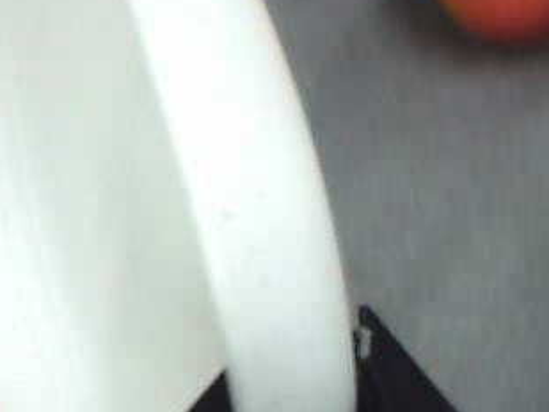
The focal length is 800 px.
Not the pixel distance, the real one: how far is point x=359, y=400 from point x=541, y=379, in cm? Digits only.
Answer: 17.4
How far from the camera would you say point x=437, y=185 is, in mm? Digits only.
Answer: 292
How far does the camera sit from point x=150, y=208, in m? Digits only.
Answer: 0.177
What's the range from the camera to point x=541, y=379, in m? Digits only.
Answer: 0.257
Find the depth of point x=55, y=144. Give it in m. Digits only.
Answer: 0.207
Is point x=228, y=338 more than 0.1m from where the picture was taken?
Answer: No.
